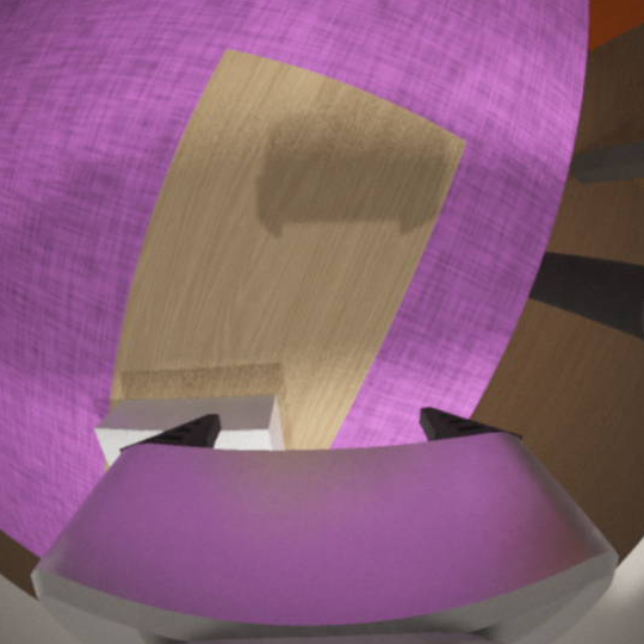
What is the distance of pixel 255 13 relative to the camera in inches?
7.50

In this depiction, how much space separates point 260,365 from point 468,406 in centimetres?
19.1

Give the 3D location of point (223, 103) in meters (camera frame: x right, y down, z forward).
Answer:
(-0.075, -0.169, 0.211)

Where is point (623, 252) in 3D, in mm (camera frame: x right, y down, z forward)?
(1471, -337, 1130)

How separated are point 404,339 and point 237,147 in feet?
0.654

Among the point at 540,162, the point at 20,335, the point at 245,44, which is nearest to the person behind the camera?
the point at 245,44

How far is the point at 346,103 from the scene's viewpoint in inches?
8.46

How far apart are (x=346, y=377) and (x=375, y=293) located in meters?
0.072

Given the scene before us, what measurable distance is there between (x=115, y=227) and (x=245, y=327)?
141 mm

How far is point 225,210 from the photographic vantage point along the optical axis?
23.3 centimetres

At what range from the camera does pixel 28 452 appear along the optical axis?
0.288m

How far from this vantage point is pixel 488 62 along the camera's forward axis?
0.205 m

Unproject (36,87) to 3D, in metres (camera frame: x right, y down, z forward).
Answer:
(-0.291, -0.240, 0.187)

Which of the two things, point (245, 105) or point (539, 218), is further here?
point (539, 218)

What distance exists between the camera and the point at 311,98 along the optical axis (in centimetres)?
21.3

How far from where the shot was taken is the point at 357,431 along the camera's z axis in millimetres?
283

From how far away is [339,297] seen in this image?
0.252 m

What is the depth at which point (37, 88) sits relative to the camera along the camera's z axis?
18.8 centimetres

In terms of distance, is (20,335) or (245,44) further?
(20,335)

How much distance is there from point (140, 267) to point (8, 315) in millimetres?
191

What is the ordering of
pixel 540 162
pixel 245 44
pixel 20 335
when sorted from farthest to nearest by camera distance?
pixel 20 335
pixel 540 162
pixel 245 44

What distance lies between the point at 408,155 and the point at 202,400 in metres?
0.258

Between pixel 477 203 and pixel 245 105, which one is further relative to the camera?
pixel 477 203
